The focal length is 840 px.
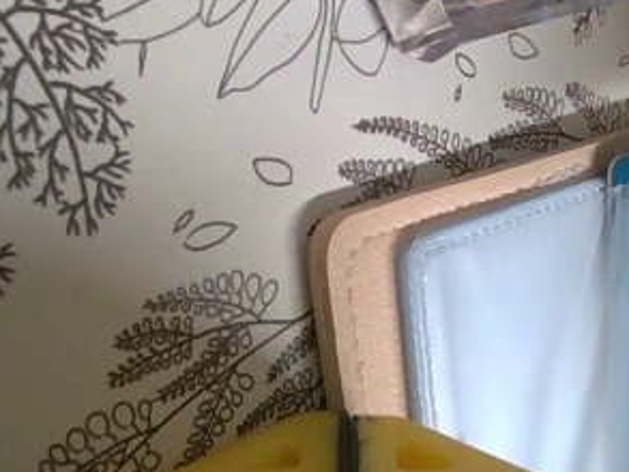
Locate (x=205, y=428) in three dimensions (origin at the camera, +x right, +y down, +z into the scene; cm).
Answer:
(-1.1, 2.0, 8.9)

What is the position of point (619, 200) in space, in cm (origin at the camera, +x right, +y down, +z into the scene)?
(4.6, -0.5, 12.5)

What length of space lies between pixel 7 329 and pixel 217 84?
1.21 inches

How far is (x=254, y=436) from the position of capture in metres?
0.085

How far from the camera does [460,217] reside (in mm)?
106

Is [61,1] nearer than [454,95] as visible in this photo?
Yes

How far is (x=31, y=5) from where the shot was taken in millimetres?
71

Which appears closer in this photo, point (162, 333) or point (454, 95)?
point (162, 333)

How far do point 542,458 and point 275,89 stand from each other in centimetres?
6.6

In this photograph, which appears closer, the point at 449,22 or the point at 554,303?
the point at 449,22

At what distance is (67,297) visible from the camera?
7.7 centimetres

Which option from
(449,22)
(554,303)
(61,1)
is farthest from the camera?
(554,303)

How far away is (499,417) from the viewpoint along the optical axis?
0.373ft

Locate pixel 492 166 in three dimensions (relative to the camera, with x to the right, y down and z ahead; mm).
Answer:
(25, -10, 116)

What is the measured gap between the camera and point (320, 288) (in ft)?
0.313

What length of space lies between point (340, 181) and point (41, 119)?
0.036 m

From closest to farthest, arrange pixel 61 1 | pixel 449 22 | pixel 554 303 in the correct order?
pixel 61 1
pixel 449 22
pixel 554 303

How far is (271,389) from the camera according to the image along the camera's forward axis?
0.094 metres

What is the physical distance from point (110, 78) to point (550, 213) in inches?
2.61

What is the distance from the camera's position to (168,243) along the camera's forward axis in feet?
0.272

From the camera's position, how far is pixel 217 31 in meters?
0.084

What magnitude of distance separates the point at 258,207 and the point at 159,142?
1.4 centimetres
